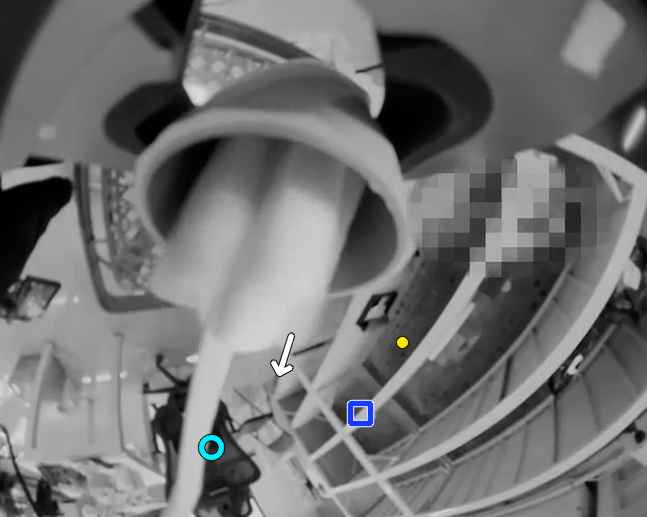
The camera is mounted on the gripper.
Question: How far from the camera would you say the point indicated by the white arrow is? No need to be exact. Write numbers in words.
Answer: one hundred eighty-nine centimetres

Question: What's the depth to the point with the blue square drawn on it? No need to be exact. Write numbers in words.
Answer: one hundred five centimetres

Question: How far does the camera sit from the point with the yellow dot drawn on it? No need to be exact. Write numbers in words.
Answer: one hundred fifty-three centimetres

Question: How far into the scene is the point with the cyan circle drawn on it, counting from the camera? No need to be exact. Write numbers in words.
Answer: sixty-eight centimetres

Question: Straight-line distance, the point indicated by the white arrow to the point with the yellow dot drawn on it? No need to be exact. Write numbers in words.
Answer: one hundred thirty-one centimetres

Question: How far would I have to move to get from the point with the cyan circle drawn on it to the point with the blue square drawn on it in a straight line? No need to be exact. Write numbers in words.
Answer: ninety-two centimetres

